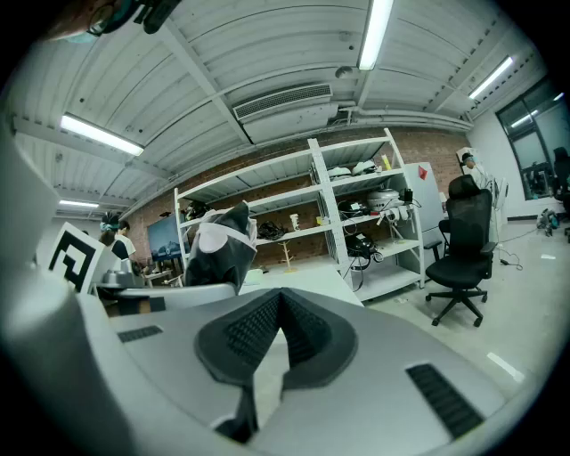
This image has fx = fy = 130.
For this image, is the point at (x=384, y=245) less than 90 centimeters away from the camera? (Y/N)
N

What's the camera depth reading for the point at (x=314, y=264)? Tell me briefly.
The point at (x=314, y=264) sits about 155 centimeters away.

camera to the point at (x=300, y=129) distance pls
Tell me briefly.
About 186 centimeters from the camera.

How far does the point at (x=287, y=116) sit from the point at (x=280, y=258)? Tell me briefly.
Roughly 207 centimeters in a straight line.

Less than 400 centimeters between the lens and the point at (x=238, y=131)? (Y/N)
Y

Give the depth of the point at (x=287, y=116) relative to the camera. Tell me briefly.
The point at (x=287, y=116) sits about 155 centimeters away.

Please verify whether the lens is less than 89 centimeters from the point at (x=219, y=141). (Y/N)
N

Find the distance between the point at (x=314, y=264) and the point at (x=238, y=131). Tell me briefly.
Estimated: 220 centimeters.

